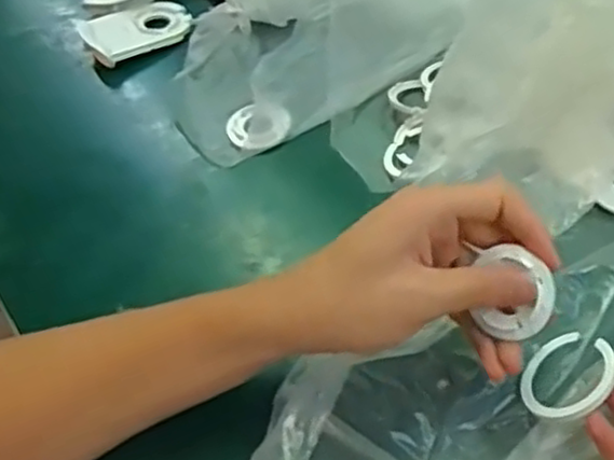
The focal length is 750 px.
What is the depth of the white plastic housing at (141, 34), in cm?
59.8
